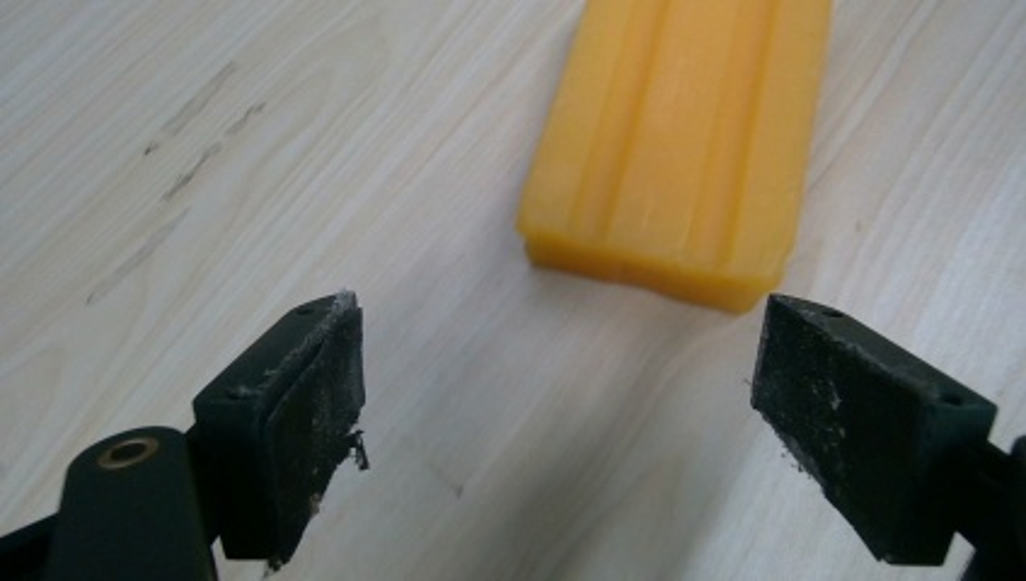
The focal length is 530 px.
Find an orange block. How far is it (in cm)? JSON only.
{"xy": [661, 204], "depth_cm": 13.6}
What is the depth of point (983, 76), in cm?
16.8
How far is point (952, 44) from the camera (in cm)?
17.3
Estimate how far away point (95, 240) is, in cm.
19.4
